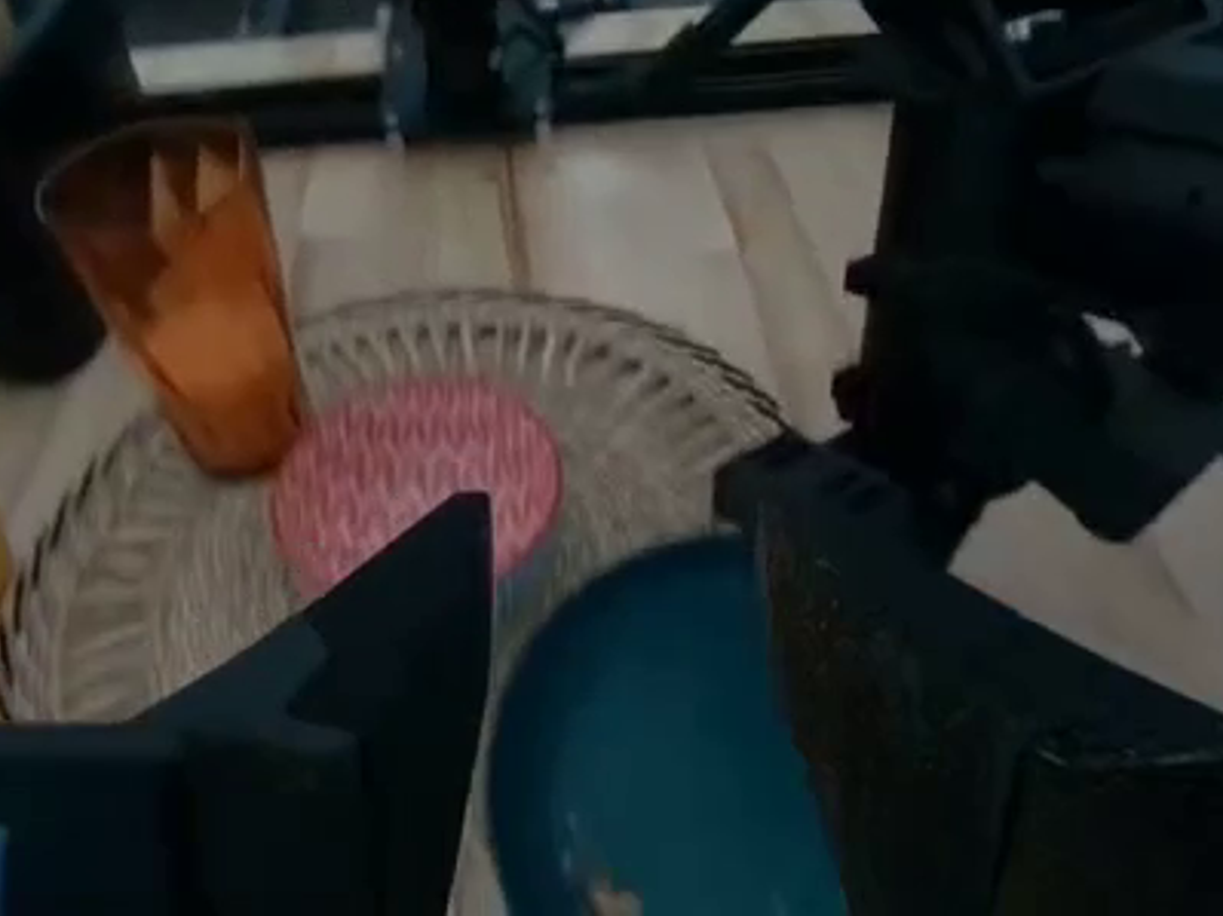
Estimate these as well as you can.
Query: To keep the translucent orange cup in the shot while discarding one half, right or left, which half goes?
Result: right
Query: If the translucent orange cup were pushed directly toward the centre of the photo, which way would it move in the image, left or right?
Result: right
